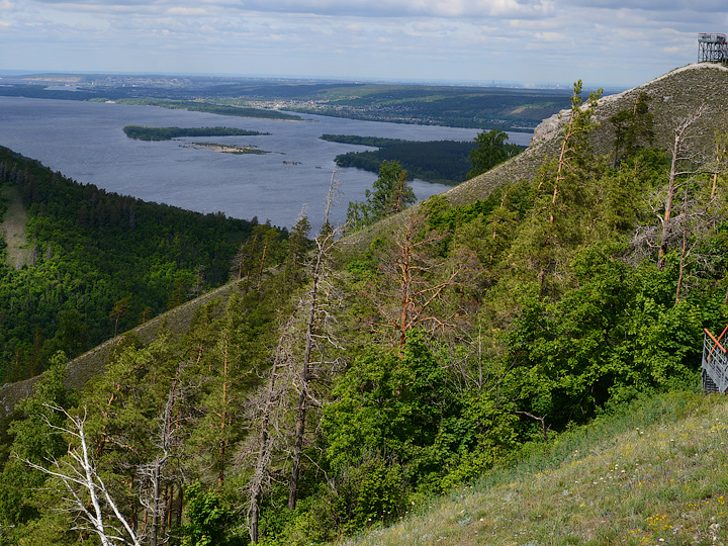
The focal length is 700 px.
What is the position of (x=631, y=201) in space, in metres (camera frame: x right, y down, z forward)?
(14.17, -3.76, 35.97)

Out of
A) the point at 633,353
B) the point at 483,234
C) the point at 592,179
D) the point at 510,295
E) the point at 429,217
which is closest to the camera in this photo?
the point at 633,353

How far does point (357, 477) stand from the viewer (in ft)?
76.9

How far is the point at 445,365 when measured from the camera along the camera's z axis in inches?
1046

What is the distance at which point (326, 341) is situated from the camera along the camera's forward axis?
24.7 metres

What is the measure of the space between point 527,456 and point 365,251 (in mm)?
48417

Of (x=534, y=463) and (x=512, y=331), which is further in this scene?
(x=512, y=331)

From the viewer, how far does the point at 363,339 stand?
2972cm

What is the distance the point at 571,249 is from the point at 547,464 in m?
16.4

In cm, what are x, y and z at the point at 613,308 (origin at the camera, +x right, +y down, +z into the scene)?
(890, 129, 2436)

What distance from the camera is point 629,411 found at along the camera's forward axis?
20.9 m

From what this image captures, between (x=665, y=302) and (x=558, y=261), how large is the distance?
5.74m

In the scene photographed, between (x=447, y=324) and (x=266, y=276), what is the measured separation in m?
47.4

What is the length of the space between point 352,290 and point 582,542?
78.6 ft

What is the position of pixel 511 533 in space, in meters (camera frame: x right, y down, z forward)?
(2.38, 4.19, 11.18)

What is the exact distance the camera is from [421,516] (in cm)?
1706

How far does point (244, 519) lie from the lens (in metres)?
25.9

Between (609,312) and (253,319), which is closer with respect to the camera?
(609,312)

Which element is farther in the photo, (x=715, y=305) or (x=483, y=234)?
(x=483, y=234)

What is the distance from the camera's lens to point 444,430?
82.0 feet

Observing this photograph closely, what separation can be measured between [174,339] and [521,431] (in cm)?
4836

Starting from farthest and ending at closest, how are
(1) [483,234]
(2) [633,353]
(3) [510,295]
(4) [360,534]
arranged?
(1) [483,234] > (3) [510,295] > (2) [633,353] > (4) [360,534]

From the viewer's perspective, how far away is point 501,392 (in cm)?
2496
